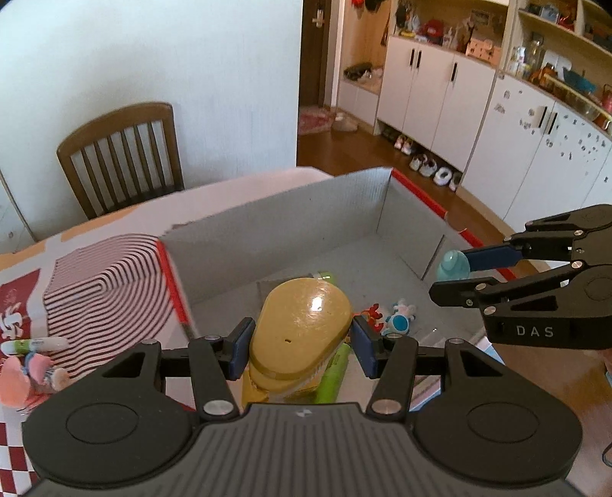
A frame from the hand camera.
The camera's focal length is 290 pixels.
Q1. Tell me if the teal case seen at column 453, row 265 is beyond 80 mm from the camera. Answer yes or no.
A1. Yes

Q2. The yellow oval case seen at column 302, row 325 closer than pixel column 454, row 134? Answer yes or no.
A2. Yes

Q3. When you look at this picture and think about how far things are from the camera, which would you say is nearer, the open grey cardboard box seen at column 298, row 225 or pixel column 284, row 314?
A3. Pixel column 284, row 314

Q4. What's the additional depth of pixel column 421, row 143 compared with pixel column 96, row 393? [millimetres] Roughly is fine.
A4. 1913 mm

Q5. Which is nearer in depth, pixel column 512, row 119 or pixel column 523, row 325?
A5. Pixel column 523, row 325

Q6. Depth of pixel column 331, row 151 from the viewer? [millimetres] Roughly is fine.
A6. 2164 mm

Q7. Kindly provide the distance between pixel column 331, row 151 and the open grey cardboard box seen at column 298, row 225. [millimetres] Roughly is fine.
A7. 2021 mm

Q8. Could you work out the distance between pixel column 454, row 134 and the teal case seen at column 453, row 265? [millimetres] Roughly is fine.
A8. 1922 mm

